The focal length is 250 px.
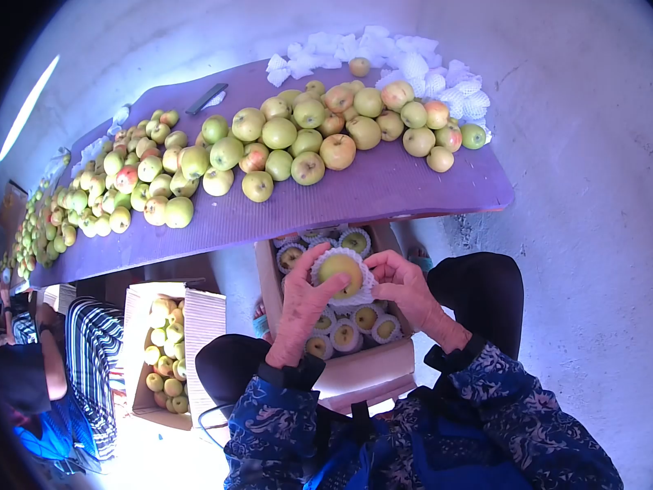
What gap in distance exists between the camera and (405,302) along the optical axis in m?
0.298

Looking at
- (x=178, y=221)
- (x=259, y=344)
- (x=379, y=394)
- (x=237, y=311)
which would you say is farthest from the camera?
(x=237, y=311)

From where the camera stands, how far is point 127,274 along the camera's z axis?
2.680 ft

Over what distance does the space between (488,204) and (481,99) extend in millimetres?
274

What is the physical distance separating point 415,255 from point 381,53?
0.731m

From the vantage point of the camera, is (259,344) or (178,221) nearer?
(259,344)

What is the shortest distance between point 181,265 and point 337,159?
850mm

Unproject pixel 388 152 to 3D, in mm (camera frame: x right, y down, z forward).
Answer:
(131, -201, 506)

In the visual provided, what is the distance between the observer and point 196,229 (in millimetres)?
471

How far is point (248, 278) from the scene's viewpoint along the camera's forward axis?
2.911 feet

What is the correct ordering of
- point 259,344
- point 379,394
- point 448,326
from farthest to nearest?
1. point 379,394
2. point 259,344
3. point 448,326

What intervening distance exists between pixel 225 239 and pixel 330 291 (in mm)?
250

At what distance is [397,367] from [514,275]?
345 millimetres

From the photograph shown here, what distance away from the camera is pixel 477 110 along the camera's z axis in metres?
0.466

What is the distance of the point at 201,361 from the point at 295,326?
191mm

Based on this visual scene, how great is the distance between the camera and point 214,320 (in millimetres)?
636

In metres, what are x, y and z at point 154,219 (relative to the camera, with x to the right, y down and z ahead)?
(-0.371, -0.056, 0.444)

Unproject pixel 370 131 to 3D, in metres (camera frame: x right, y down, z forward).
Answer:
(0.085, -0.234, 0.475)

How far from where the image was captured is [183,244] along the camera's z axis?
459 millimetres

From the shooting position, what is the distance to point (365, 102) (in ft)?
1.487

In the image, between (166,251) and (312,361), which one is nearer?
(312,361)

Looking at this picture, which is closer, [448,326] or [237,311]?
[448,326]

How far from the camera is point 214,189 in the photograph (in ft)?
1.538
